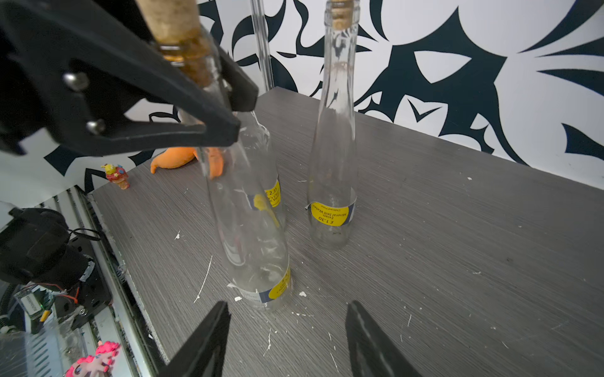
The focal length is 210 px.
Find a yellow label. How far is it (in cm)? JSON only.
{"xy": [280, 288], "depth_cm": 24.9}
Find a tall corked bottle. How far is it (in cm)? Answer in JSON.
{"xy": [332, 165], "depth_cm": 24.5}
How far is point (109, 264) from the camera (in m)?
0.408
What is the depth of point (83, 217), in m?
0.493
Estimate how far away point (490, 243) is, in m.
0.346
